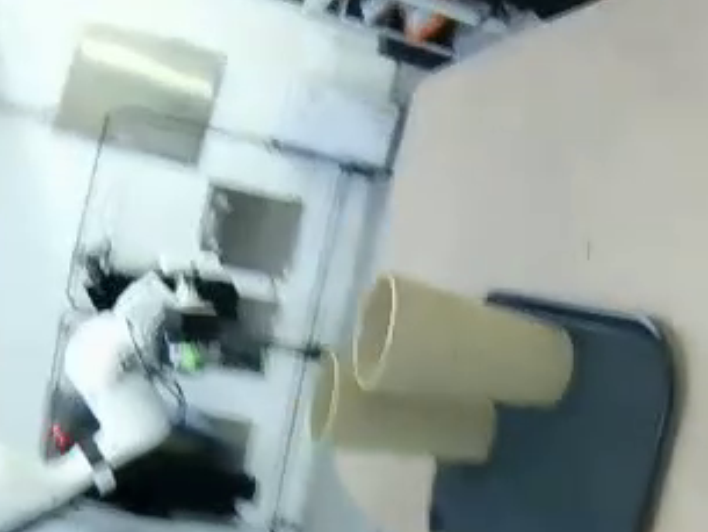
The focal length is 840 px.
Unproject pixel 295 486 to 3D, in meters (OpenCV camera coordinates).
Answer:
(-0.328, 1.166, 4.399)

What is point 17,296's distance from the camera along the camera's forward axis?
4.060 metres

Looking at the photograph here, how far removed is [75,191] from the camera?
4.160m

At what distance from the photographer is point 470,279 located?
885mm

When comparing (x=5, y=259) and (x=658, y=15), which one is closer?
(x=658, y=15)

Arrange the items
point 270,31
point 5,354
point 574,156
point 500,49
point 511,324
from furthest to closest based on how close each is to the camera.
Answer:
point 270,31
point 5,354
point 500,49
point 574,156
point 511,324

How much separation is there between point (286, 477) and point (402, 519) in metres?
3.598

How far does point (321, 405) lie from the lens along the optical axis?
76.2cm

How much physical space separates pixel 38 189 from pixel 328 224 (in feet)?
5.039

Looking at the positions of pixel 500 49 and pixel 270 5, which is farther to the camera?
pixel 270 5

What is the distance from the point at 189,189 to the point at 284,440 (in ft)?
4.595

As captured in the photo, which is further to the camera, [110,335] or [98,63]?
[98,63]

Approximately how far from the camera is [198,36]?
14.286 feet

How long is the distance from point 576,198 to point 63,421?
151.72 inches

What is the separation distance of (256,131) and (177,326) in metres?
3.487

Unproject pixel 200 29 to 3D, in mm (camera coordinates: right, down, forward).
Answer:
(-838, -1266, 4362)

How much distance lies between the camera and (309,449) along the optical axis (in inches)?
175.49

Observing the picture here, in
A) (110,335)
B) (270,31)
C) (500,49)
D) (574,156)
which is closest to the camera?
(574,156)

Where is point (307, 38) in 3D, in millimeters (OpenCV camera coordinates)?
(-277, -1243, 4515)

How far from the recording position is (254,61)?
4.428 metres

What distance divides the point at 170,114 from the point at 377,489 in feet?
11.773

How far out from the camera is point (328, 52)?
454.6 centimetres

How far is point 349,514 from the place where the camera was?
375.8 cm
